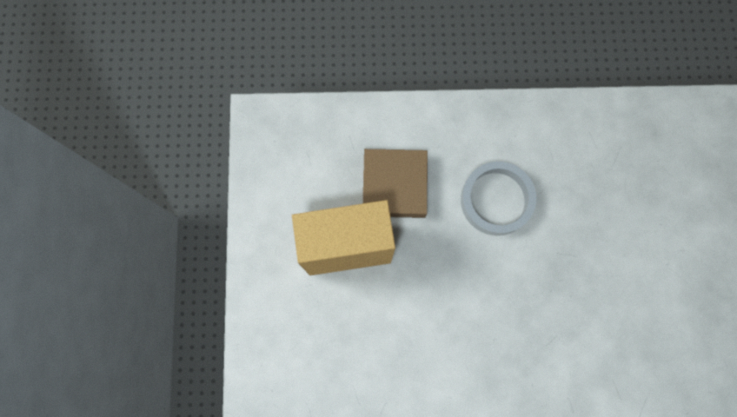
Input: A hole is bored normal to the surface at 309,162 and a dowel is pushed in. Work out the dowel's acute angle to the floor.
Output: ~90°
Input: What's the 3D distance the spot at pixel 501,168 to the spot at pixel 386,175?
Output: ~15.3 centimeters
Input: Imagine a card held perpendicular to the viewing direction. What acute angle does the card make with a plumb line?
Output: ~78°
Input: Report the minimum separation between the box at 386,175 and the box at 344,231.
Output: ~0.8 centimeters
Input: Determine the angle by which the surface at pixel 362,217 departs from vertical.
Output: ~90°
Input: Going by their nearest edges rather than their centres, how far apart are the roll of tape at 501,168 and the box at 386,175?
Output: ~4.7 centimeters
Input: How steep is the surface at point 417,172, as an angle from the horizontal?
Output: ~0°
